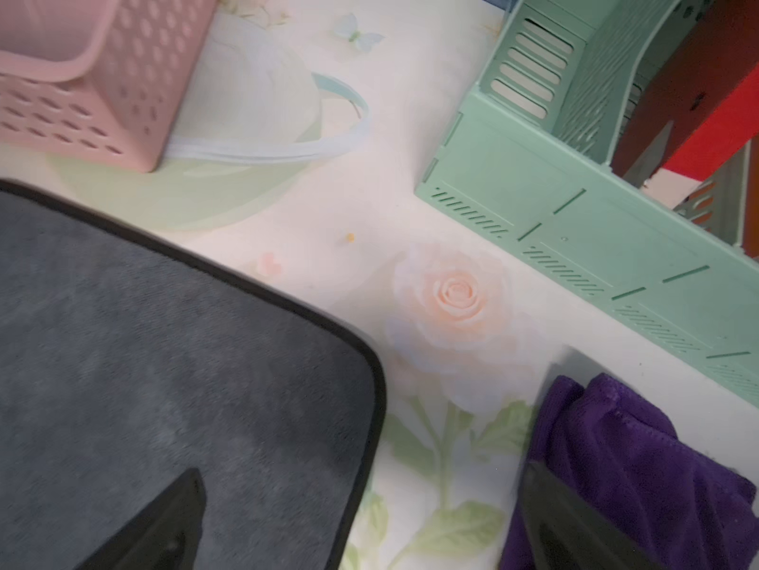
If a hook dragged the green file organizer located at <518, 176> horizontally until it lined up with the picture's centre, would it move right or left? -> left
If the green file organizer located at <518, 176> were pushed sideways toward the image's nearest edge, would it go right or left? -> right
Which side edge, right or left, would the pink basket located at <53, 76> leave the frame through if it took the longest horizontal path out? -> right
